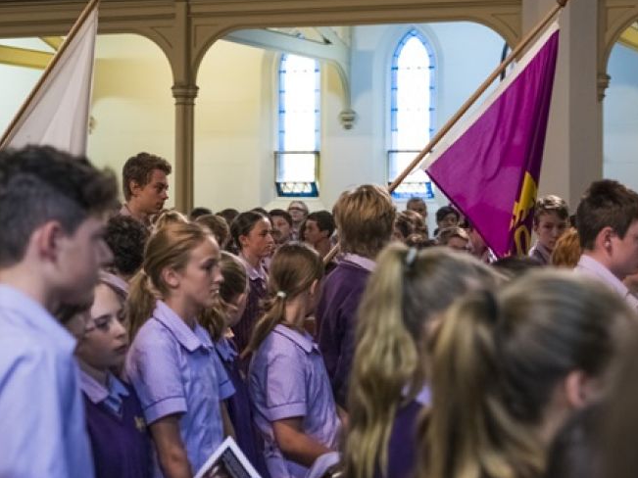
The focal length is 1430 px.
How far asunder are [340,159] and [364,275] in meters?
14.2

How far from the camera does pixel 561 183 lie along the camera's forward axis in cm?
1236

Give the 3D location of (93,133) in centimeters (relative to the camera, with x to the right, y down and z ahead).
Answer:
(-341, -159, 2159)

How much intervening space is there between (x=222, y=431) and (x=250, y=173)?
15.7m

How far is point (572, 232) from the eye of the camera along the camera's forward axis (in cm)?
675

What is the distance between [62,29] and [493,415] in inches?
512

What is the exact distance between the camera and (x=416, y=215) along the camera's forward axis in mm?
9782

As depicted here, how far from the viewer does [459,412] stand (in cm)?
216

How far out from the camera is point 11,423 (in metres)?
2.63

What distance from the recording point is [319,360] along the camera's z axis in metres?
5.47

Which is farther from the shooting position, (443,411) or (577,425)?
(443,411)

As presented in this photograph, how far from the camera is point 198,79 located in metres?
20.8

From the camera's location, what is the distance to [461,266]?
298cm

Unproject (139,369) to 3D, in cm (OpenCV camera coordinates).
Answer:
(-57, 41, 456)

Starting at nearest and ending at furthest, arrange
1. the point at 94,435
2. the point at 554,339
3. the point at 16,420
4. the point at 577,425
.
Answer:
the point at 577,425
the point at 554,339
the point at 16,420
the point at 94,435

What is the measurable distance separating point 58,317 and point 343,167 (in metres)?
16.7

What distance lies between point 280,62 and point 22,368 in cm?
1806

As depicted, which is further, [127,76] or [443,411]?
[127,76]

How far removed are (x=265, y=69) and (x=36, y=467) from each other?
1806 cm

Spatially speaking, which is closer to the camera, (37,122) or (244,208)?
(37,122)

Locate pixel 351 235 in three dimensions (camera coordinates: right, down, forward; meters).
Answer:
(0.13, -0.01, 5.74)

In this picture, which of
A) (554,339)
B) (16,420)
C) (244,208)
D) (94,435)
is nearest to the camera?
(554,339)

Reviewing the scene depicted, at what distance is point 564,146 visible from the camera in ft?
40.6
